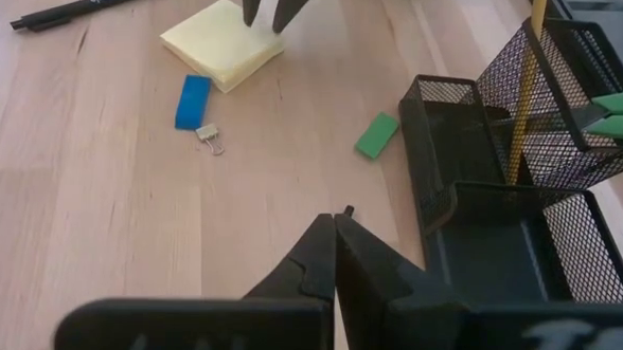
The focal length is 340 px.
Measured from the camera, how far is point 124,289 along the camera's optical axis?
8.16 inches

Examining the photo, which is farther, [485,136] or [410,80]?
[410,80]

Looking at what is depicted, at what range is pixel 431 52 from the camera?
353 mm

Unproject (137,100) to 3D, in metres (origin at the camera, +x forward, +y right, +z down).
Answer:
(0.270, -0.138, -0.059)

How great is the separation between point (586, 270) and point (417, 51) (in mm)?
235

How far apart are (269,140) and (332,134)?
0.052 metres

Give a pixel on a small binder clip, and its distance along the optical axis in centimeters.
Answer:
[209,139], 26.4 centimeters

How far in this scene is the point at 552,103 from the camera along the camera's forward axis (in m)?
0.213

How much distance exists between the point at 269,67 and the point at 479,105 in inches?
7.11

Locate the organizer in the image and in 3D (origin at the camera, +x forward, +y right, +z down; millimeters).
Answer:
[513, 202], at (249, 144, 20)

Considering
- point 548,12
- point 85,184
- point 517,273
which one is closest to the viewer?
point 85,184

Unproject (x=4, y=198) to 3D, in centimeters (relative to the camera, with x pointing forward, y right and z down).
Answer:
(21.9, -20.2, 1.5)

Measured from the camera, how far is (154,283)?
21.2 cm

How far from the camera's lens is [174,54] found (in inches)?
11.71

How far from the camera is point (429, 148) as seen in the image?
0.833 ft

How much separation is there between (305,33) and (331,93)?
0.247ft

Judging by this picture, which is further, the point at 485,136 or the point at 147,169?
the point at 485,136

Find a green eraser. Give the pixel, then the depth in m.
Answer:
(378, 135), 0.288 m

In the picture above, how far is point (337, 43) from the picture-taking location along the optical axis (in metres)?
0.337

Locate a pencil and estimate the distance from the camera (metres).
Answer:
(527,86), 0.237 metres

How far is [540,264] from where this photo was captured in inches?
10.26
